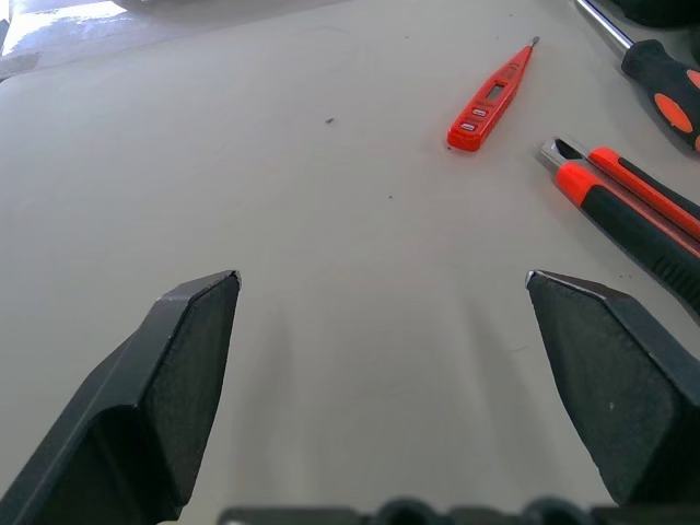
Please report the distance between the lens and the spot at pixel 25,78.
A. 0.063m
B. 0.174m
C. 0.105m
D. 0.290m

D

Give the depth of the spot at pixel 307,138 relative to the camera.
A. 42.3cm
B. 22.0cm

B

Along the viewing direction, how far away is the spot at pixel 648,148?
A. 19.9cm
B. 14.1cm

A

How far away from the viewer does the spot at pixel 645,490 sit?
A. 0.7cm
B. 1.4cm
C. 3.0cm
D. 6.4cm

D

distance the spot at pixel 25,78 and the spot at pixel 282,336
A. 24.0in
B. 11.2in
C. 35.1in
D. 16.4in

B

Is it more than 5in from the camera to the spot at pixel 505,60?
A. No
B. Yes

B

